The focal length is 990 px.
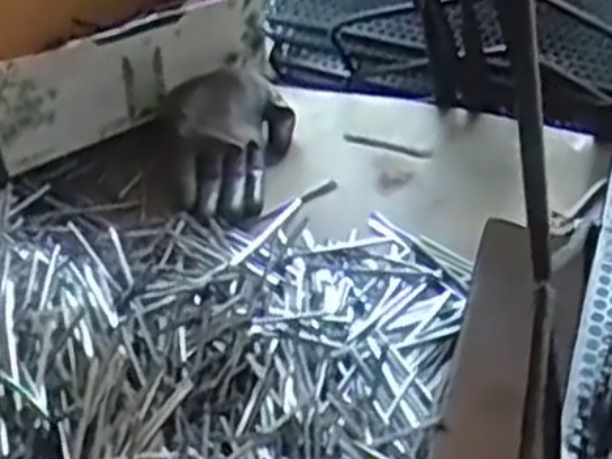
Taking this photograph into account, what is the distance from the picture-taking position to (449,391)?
2.150 feet

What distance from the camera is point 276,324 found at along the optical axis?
700mm

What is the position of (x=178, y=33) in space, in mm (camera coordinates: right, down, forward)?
(-111, -172, 879)

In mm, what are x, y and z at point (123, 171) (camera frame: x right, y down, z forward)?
(-171, -55, 955)

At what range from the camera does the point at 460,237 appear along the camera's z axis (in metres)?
0.82

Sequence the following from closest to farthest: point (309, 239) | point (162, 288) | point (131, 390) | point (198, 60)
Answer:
point (131, 390)
point (162, 288)
point (309, 239)
point (198, 60)

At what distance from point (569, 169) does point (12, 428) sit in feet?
1.61

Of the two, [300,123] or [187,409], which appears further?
[300,123]

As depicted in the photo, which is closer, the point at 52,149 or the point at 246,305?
the point at 246,305

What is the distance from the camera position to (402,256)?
78.3 cm

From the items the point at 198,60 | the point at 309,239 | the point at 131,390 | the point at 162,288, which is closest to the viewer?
the point at 131,390

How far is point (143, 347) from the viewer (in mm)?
676

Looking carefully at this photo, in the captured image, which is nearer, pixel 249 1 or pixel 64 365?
pixel 64 365

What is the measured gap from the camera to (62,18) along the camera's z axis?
1.03 meters

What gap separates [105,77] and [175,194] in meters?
0.12

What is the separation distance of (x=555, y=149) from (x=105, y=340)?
0.42 m

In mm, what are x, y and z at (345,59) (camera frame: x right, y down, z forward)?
(42, -179, 1040)

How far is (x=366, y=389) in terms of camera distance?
677 millimetres

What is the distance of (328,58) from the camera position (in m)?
1.06

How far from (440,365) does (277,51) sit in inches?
20.48

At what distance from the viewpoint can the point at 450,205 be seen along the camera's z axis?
85.8cm

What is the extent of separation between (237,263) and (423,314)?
0.16 metres

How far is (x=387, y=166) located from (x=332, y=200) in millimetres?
66
